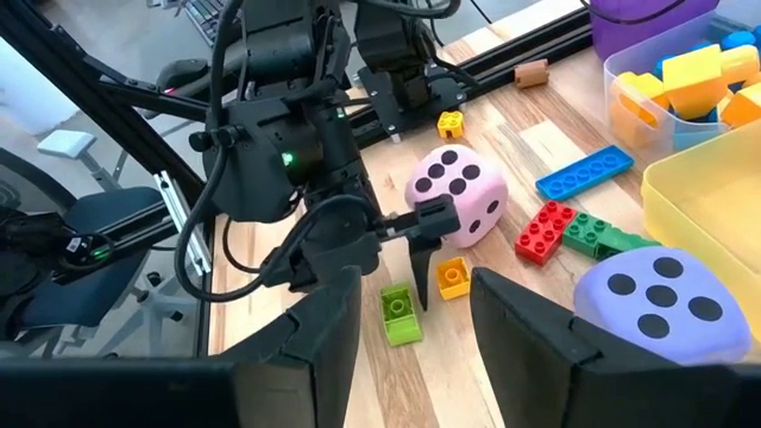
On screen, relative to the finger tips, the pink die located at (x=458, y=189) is higher.
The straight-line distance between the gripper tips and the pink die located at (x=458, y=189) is 0.271 m.
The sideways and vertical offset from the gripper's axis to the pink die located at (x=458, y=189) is 0.061 m right and 0.050 m down.
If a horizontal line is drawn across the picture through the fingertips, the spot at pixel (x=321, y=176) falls above it.
